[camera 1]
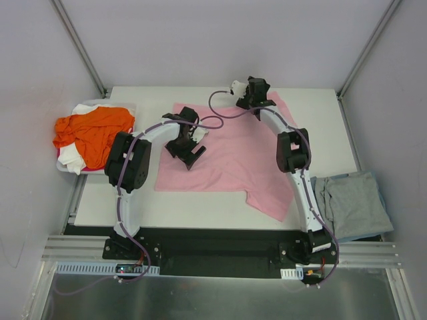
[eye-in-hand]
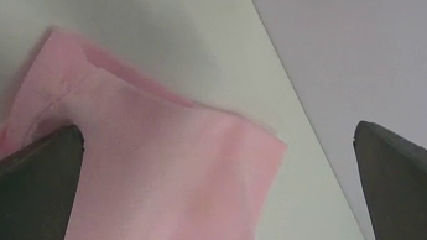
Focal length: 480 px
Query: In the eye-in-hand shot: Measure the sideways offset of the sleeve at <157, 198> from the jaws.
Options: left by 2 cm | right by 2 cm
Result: left by 2 cm
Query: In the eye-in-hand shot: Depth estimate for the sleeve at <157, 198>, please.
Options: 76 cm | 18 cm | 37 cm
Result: 18 cm
